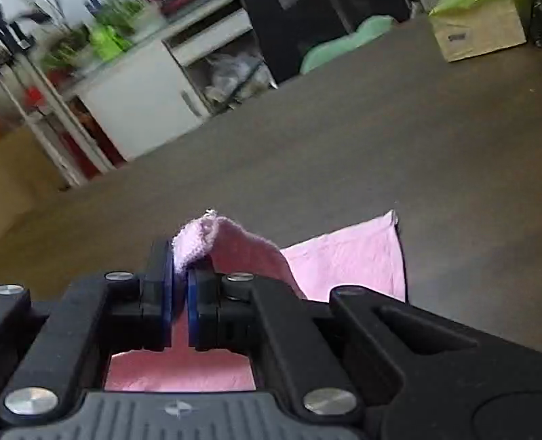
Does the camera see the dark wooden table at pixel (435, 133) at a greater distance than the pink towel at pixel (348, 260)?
yes
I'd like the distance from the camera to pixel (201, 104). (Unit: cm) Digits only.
172.1
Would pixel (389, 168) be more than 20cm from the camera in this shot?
yes
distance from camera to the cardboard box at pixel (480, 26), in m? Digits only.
0.425
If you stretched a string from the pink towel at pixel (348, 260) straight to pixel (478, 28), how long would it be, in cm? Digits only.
26.5
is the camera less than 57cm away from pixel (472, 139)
yes
